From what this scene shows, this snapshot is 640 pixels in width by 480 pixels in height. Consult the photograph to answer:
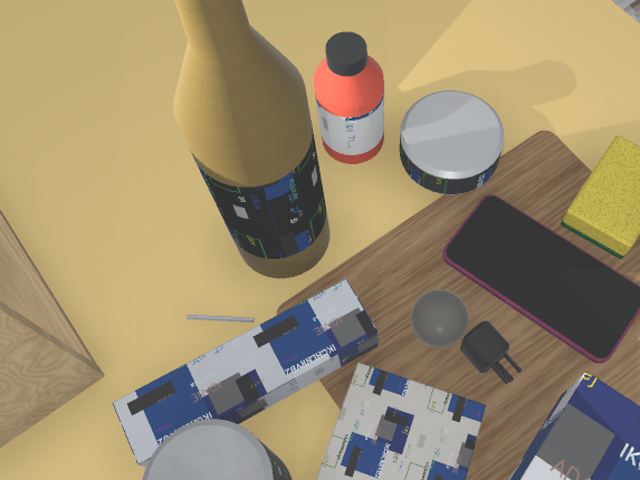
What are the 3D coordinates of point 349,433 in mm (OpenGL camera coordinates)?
(20, -134, -480)

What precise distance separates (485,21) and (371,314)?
0.31m

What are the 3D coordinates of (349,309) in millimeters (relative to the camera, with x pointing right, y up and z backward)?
(21, -50, -499)

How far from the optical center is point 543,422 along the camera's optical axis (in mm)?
491

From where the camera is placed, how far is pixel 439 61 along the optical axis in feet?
2.08

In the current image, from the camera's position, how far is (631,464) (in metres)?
0.41

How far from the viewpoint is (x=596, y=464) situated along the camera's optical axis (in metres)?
0.41

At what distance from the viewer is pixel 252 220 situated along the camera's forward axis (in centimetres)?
46.3

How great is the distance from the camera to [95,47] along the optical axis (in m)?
0.67

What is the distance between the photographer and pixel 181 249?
0.58 m

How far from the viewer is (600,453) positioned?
0.41 metres
